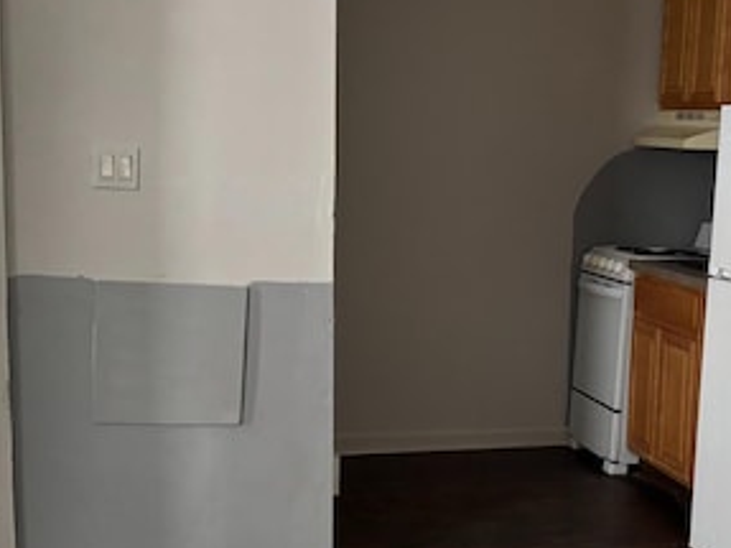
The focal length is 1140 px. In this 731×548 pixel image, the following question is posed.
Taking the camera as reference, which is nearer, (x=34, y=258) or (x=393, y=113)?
(x=34, y=258)

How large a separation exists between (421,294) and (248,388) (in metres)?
1.88

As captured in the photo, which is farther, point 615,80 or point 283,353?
point 615,80

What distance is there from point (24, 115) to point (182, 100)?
0.43 m

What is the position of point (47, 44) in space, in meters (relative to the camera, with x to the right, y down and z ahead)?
(-0.88, -0.64, 3.32)

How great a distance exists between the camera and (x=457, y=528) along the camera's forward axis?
4223 mm

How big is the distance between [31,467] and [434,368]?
228cm

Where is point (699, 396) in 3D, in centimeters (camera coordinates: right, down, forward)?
(124, 45, 413)

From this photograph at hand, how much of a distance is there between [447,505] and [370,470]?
1.91 ft

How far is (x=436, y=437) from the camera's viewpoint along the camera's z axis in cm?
532

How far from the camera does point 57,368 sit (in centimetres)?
342

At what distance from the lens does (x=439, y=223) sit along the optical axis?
525 centimetres

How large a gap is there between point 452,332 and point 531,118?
1061 mm

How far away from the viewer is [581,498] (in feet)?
15.1

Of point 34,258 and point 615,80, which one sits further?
point 615,80

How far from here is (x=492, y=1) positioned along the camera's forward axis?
519cm

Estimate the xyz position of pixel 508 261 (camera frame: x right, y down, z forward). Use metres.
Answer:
(0.68, -0.06, 5.34)

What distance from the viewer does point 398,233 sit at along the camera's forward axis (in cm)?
521

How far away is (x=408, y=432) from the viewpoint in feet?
17.4

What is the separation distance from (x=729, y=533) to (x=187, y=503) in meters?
1.76

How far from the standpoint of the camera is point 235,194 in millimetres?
3438
